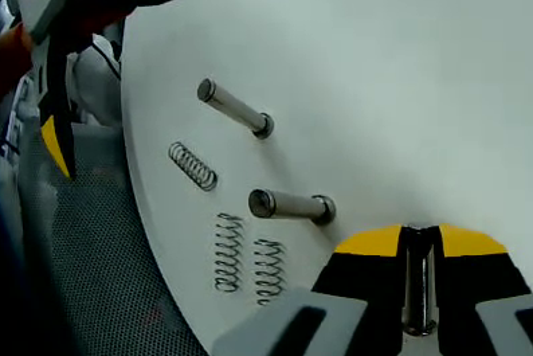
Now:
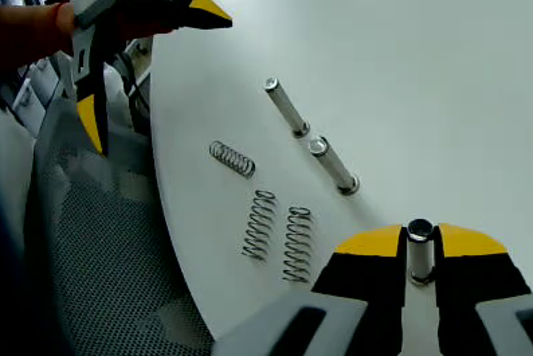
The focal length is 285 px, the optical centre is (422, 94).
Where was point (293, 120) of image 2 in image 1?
[249, 121]
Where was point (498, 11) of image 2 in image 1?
out of view
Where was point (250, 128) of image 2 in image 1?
[211, 121]
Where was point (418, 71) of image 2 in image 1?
[417, 41]
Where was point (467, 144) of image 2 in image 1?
[481, 159]
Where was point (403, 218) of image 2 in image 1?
hidden
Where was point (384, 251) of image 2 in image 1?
on the gripper
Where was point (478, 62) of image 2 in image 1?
[501, 29]
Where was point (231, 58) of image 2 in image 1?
[194, 24]
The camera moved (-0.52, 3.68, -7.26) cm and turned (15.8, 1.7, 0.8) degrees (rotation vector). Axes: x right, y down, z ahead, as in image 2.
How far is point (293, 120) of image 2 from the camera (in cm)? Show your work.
Same point in image 1: (249, 121)
Lens distortion: too large to triangulate
Depth by eye ≈ 20.3 cm
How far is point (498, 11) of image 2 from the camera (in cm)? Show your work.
Same point in image 1: out of view, so can't triangulate
Depth by eye ≈ 31.1 cm
